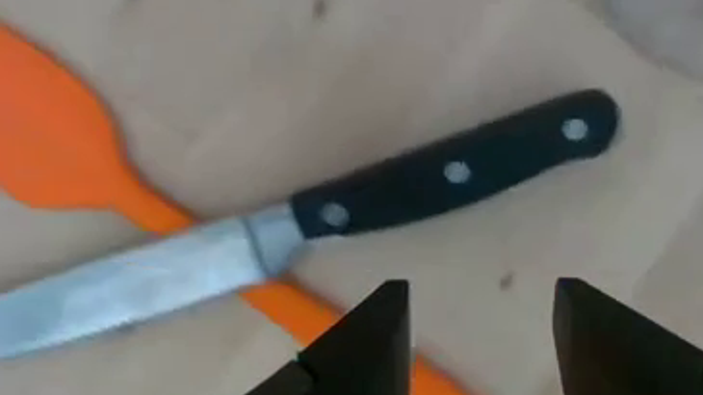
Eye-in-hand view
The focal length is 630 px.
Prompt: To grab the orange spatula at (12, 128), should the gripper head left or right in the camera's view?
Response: left

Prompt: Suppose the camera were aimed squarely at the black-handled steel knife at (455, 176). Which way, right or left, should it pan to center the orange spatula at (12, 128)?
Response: left

